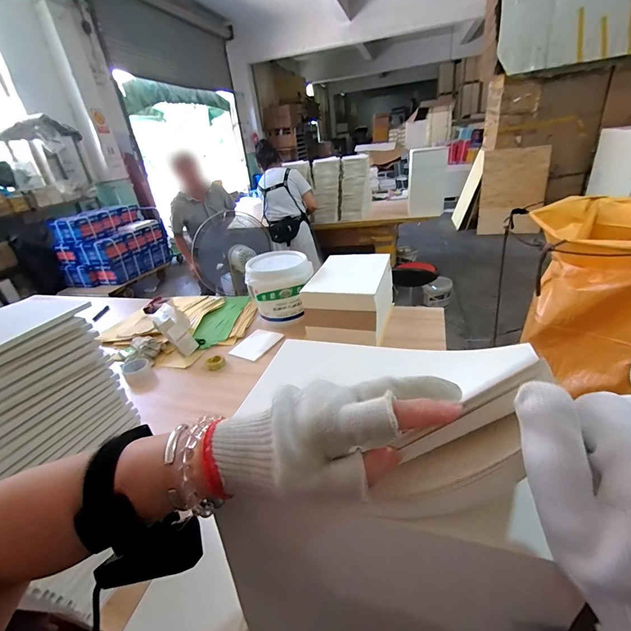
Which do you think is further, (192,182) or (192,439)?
(192,182)

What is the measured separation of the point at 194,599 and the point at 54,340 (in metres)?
0.48

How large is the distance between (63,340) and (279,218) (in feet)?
7.17

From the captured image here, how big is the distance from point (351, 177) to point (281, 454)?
9.237ft

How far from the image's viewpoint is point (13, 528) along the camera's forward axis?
0.22m

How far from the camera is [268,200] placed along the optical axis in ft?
8.29

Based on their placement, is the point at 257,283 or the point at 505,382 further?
the point at 257,283

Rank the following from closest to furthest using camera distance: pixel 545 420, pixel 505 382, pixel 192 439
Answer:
pixel 545 420 → pixel 505 382 → pixel 192 439

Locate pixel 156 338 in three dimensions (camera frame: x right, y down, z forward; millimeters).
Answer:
(-636, 93, 1349)

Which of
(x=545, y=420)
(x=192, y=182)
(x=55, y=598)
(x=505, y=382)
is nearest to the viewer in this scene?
(x=545, y=420)

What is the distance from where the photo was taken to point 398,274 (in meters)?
2.21

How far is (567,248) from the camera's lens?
134.3 cm

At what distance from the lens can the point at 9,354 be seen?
46.3cm

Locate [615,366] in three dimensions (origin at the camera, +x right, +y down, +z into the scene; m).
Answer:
(1.254, 0.212, 1.398)

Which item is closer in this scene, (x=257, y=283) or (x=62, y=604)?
(x=62, y=604)

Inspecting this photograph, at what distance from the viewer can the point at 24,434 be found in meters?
0.48

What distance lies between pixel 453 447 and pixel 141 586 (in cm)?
74.5

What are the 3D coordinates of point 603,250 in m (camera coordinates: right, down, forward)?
(1.083, -0.243, 1.264)

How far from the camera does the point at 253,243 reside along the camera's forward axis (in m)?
1.95

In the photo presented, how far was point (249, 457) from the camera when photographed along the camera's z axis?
212mm

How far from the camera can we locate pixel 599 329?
4.709 ft

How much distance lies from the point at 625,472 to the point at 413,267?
2.21m

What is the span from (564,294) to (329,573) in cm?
171.1
